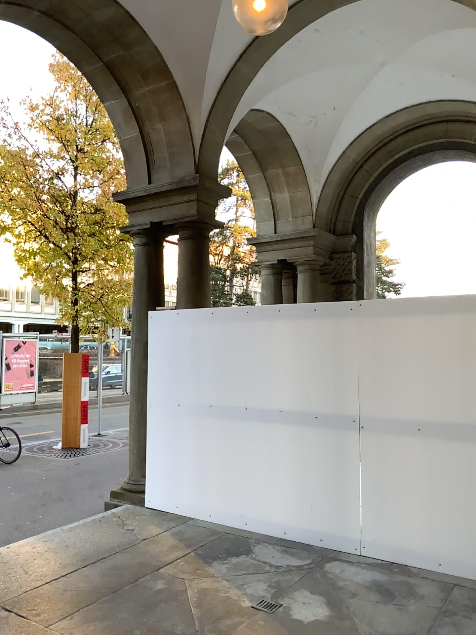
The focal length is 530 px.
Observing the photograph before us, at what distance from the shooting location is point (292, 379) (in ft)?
15.7

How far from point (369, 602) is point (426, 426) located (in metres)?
1.35

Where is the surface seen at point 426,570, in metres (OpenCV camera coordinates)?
(1.42, 1.95, 3.95)

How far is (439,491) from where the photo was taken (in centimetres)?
401

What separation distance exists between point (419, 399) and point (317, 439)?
3.15ft

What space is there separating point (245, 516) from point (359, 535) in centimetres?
109

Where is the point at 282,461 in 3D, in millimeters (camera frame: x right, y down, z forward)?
(414, 1366, 4770)

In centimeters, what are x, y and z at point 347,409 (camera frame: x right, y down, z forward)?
(94, 84, 448)

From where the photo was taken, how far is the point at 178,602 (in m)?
3.44

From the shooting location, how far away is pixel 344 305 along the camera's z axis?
4.59 meters

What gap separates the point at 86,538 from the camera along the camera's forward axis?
4.63m

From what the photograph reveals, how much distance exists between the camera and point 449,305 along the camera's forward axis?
4.10 meters

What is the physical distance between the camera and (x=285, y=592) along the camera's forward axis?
11.8 feet

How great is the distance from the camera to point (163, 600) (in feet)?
11.4

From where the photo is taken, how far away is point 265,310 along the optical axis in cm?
497
